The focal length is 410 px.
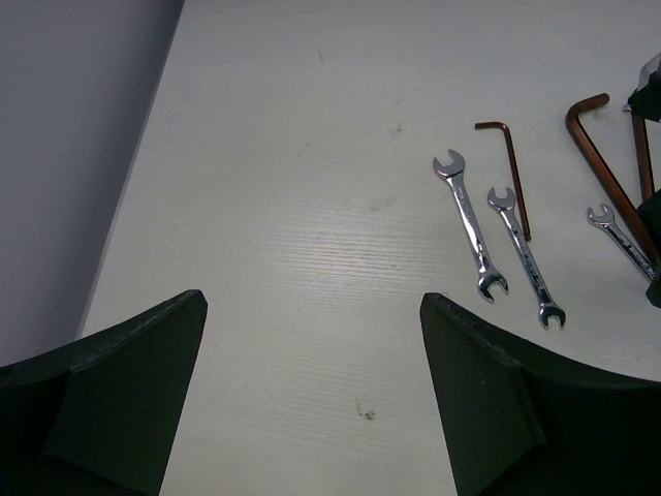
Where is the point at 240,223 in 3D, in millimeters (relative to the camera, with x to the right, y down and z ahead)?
(-87, -31, 405)

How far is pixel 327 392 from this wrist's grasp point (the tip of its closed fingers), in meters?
0.217

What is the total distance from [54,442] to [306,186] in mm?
353

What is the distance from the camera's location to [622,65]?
15.55 inches

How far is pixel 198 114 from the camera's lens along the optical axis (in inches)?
17.98

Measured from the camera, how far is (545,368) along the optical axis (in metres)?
0.077

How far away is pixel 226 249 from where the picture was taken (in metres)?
0.398

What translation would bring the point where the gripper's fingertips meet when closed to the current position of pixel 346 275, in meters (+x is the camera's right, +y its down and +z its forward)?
(0.024, 0.002, 0.222)

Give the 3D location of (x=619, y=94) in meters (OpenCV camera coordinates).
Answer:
(0.283, -0.155, 0.386)

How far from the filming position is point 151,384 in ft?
0.347

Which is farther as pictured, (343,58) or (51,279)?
(343,58)

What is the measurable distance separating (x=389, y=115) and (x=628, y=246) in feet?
0.814

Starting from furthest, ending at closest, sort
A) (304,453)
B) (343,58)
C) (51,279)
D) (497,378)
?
(343,58) > (51,279) > (304,453) > (497,378)

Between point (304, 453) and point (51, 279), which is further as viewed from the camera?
point (51, 279)

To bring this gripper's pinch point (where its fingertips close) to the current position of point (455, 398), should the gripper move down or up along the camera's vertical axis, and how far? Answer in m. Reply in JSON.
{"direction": "down", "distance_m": 0.023}

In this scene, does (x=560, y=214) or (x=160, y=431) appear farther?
(x=560, y=214)

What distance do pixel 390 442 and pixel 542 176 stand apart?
27.4 centimetres

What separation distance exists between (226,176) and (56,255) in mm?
186

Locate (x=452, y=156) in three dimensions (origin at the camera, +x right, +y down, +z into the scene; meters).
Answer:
(0.122, -0.095, 0.390)

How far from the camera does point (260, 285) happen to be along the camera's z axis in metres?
0.381

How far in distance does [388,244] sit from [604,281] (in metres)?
0.183

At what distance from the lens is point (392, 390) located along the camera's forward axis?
33.5cm

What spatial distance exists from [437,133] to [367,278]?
0.164 meters

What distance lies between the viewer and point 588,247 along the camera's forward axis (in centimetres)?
34.6

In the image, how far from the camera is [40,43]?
0.364m

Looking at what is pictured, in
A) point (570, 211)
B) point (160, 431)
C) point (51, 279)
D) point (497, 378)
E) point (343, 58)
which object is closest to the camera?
point (497, 378)

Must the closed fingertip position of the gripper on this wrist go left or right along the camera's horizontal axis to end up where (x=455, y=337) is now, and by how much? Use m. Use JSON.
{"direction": "right", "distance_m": 0.041}
